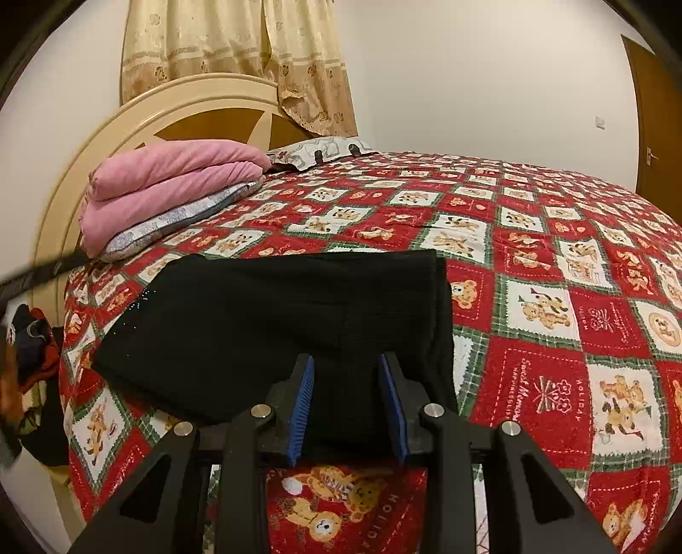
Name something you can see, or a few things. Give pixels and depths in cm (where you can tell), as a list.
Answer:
- red patchwork bedspread [554,277]: 21.0 cm
- black pants [290,315]: 15.2 cm
- cream headboard [179,102]: 66.2 cm
- brown door [657,119]
- folded pink blanket [171,183]: 48.0 cm

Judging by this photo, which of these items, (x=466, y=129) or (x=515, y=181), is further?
(x=466, y=129)

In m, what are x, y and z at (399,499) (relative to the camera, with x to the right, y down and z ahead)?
(0.025, 0.092, 0.089)

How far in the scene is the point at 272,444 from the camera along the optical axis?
6.4cm

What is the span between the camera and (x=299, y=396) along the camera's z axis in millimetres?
85

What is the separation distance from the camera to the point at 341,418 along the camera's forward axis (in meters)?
0.11

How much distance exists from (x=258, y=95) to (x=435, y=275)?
1324 millimetres

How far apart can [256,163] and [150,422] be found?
0.74 metres

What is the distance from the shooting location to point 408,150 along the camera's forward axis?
189.6 centimetres

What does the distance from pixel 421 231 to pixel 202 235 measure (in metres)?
0.38

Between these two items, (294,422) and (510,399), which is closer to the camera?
(294,422)

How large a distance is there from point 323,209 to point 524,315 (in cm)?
36.6

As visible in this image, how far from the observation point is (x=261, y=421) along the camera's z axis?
0.07m

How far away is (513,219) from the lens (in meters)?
0.34

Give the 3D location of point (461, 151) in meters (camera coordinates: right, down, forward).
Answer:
(0.929, -1.125, 1.705)

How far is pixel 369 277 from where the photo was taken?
0.16m

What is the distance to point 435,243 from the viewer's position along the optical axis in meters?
0.28

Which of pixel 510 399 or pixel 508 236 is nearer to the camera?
pixel 510 399
